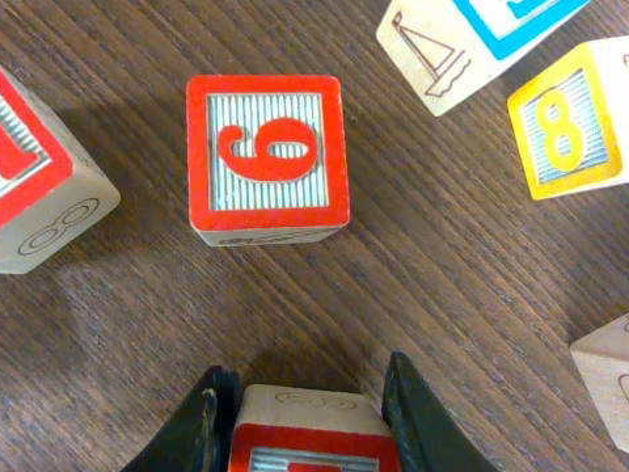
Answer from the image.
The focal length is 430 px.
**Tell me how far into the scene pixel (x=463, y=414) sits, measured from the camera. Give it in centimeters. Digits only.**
11.1

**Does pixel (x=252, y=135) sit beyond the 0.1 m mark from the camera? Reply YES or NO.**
NO

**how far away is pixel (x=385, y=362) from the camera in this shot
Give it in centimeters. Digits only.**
10.9

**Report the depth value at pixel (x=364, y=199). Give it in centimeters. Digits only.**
11.4

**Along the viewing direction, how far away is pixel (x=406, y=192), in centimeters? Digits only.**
11.6

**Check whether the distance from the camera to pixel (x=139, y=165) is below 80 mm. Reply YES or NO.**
NO

